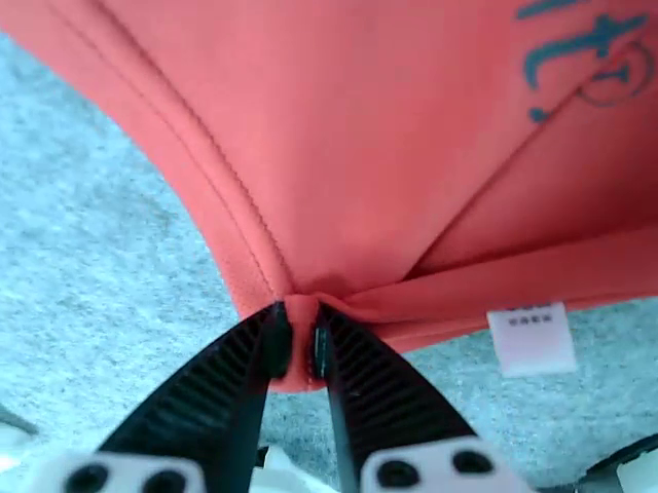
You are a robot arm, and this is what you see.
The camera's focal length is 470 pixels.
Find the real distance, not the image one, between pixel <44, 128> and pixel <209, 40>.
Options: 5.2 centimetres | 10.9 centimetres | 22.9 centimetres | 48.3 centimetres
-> 5.2 centimetres
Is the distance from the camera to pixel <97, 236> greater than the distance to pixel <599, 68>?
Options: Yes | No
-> Yes
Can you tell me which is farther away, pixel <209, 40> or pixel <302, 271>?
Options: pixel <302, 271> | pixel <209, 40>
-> pixel <302, 271>
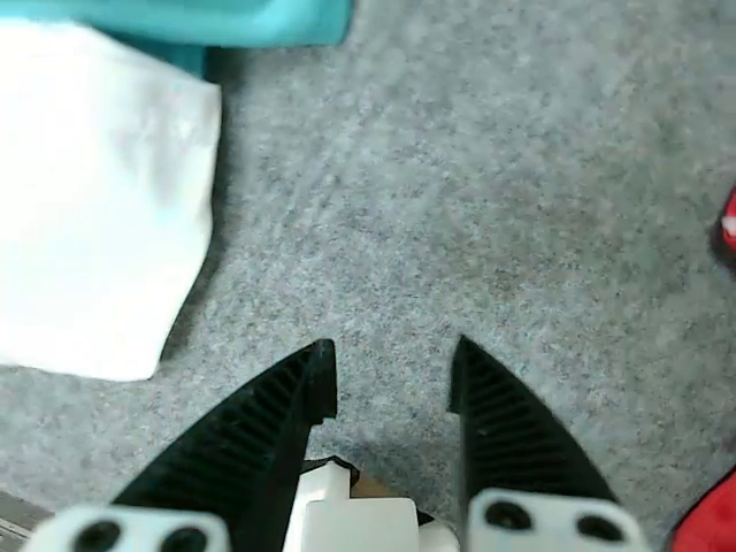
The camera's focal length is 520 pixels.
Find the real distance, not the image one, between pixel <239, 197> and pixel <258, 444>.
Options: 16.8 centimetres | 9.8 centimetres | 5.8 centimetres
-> 9.8 centimetres
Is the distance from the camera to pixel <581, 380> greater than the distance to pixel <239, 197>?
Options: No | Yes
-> Yes
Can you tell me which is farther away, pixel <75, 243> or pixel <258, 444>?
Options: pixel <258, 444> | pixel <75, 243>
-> pixel <75, 243>
